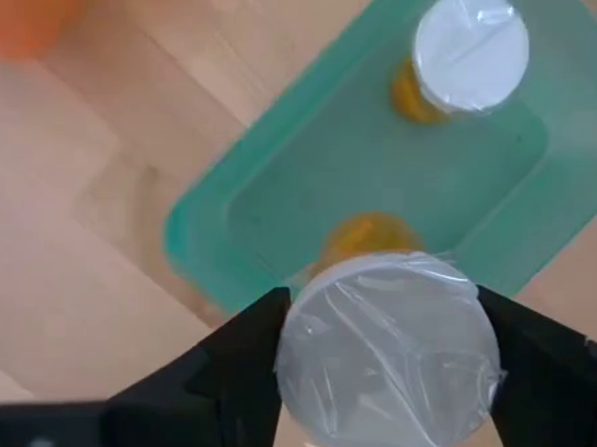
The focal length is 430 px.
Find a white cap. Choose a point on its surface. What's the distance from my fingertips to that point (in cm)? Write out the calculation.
Where the fingertips would meet: pixel (380, 307), depth ≈ 10.9 cm
White cap: pixel (470, 41), depth ≈ 16.8 cm
Ahead = object depth − fingertip depth = 16.8 − 10.9 = 5.9 cm
Right of the fingertips ≈ 4.1 cm
Down from the fingertips ≈ -9.4 cm
Total distance = √(ahead² + right² + down²) = √(5.9² + 4.1² + (-9.4)²) = 11.8 cm
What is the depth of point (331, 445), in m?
0.087
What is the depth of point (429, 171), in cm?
24.2
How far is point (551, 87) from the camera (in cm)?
24.3
